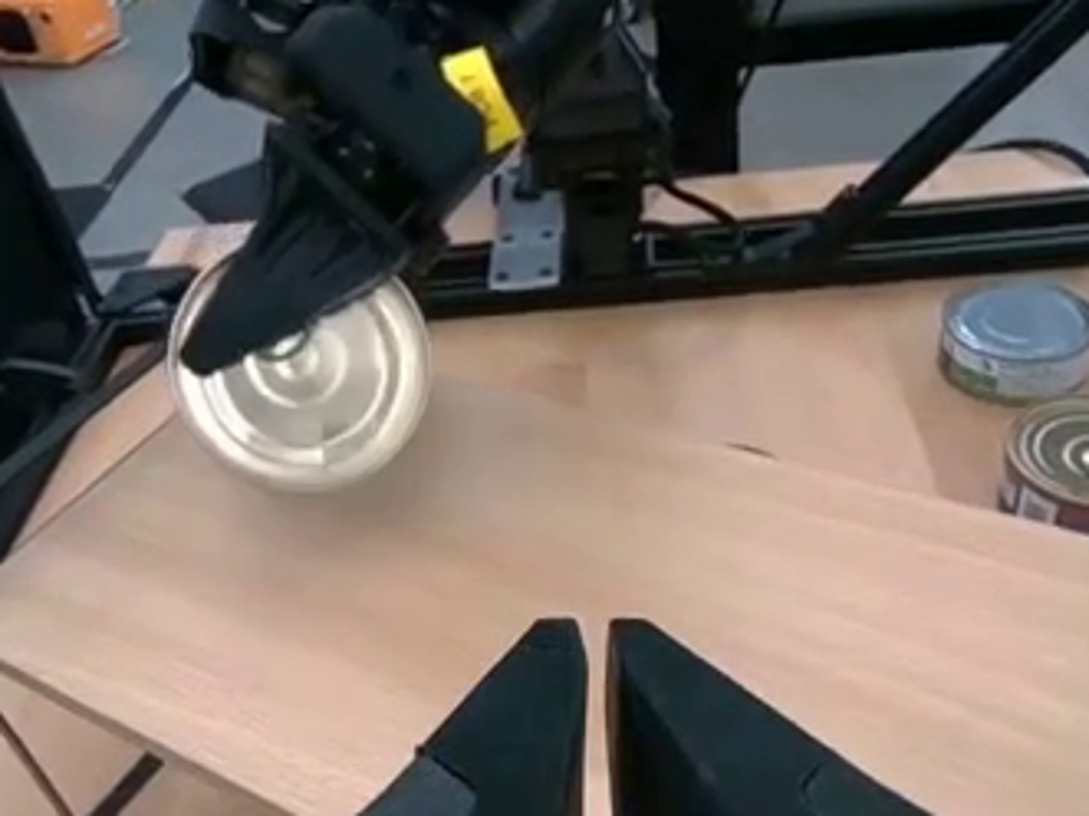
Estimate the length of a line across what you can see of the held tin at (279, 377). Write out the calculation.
True span ≈ 8.7 cm
Opposite edges: (169, 364), (427, 395)
Apparent span = √((427 - 169)² + (395 - 364)²) = 260 px
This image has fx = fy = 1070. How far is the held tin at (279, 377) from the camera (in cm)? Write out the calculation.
Depth = focal length × true span / apparent span = 1070 × 8.7 / 260 = 35.8 cm
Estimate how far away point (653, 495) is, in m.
0.38
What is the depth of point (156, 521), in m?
0.42
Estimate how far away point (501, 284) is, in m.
0.76
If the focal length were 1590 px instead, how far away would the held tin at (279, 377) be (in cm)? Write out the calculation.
Depth = focal length × true span / apparent span = 1590 × 8.7 / 260 = 53.2 cm
